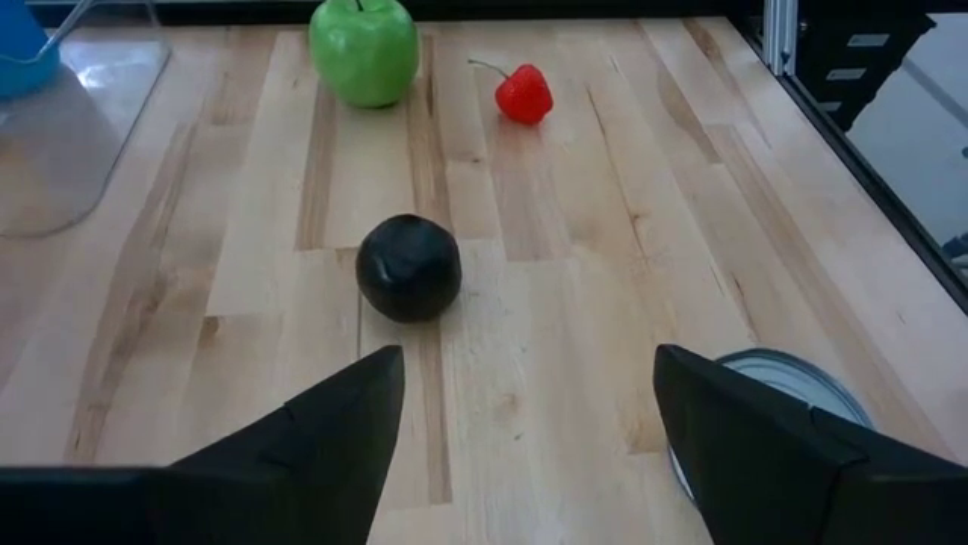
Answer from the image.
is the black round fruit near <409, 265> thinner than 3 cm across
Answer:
No
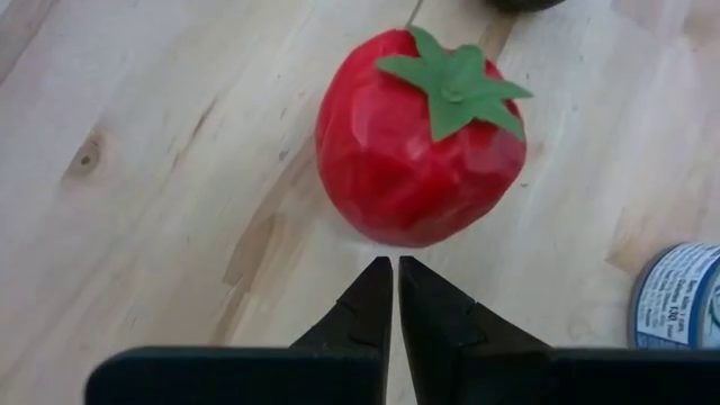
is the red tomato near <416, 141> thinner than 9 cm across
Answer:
Yes
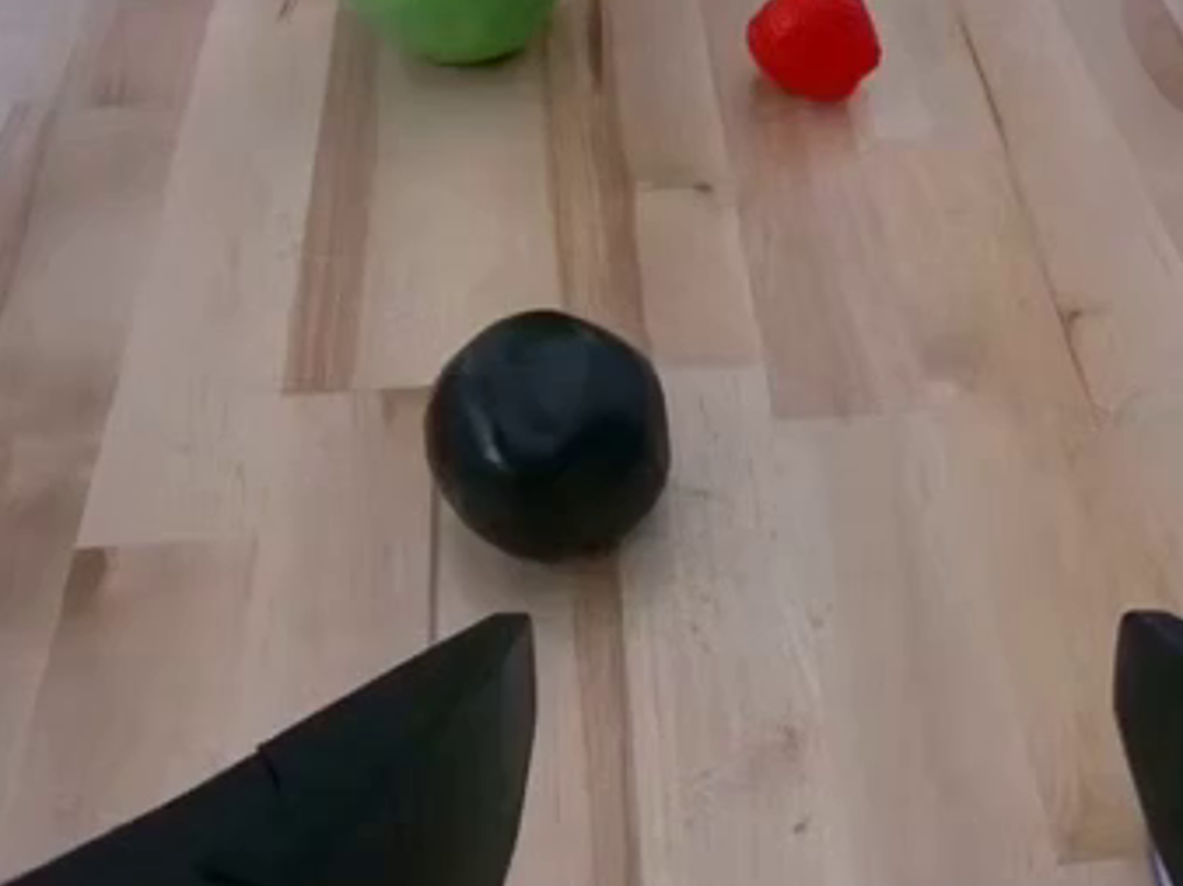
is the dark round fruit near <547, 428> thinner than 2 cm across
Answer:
No
